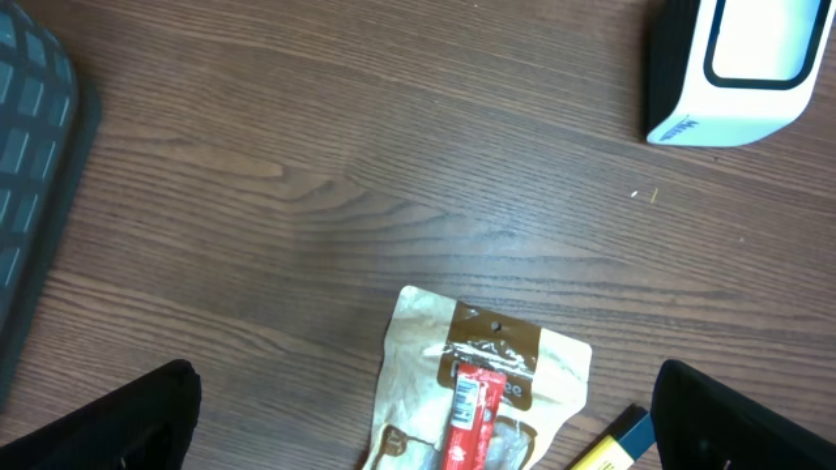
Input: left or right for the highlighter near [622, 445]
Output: right
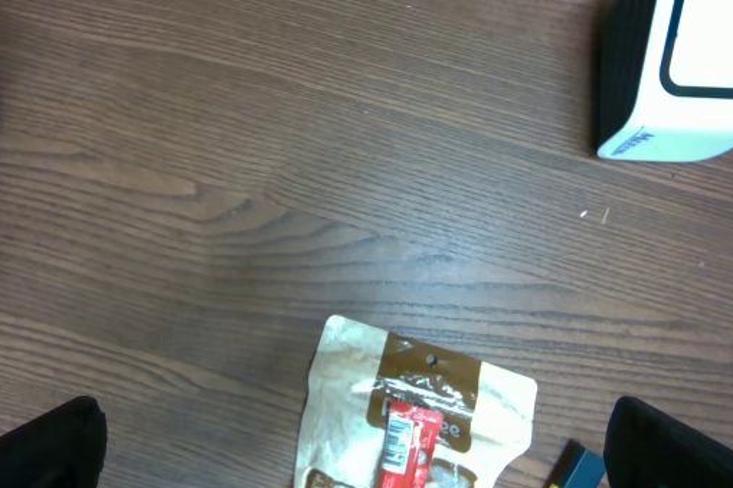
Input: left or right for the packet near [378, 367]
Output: right
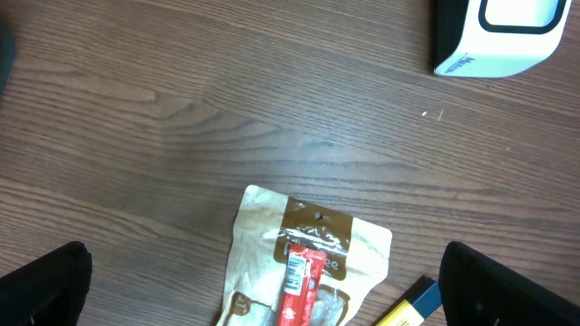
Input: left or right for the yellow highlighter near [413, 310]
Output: right
